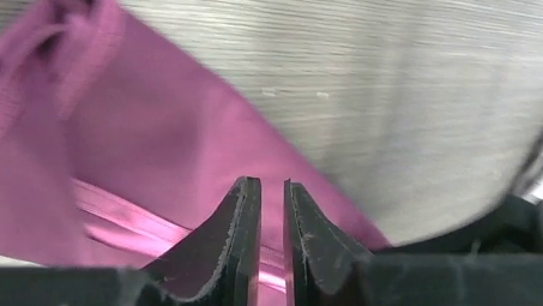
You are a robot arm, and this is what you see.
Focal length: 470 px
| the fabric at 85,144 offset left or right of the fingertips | Left by 0.061m |
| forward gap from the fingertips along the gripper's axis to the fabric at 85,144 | 0.015m |
